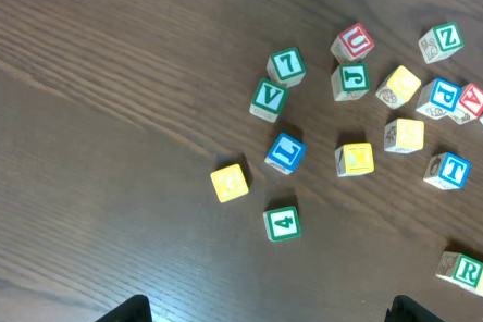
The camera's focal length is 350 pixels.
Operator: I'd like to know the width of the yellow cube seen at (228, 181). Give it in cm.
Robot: About 3.0 cm
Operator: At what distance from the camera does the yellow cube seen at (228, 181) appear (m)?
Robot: About 0.346 m
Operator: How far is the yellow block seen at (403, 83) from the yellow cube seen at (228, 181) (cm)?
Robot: About 21.2 cm
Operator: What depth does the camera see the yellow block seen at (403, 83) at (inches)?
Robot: About 14.8 in
